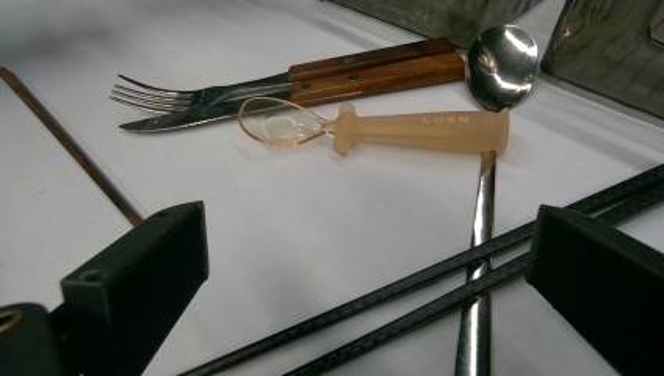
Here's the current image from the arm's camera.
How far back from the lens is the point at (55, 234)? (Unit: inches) Around 6.5 inches
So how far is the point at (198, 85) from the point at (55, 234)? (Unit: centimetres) Around 11.9 centimetres
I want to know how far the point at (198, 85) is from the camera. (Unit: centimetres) Around 22.6 centimetres
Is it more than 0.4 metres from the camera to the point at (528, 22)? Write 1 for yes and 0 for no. 0
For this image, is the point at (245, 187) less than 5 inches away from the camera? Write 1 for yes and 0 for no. 0
